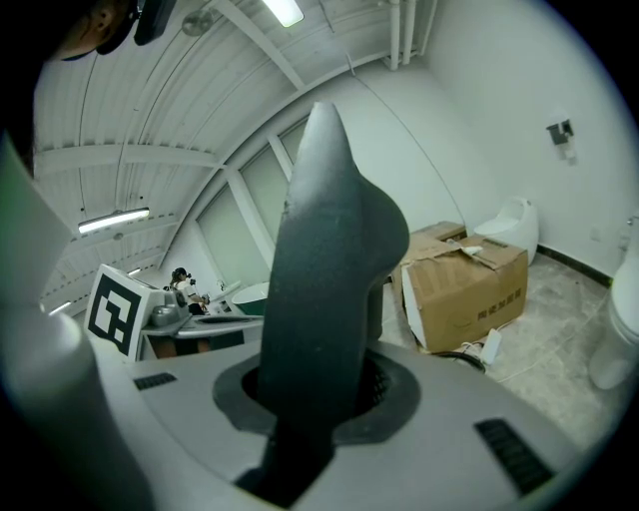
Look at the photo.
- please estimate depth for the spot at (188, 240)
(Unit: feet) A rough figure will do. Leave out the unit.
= 10
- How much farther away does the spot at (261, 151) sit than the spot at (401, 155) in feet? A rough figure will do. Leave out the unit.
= 2
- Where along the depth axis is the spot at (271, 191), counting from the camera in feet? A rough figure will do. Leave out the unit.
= 7
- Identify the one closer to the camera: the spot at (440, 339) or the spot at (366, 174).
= spot at (440, 339)
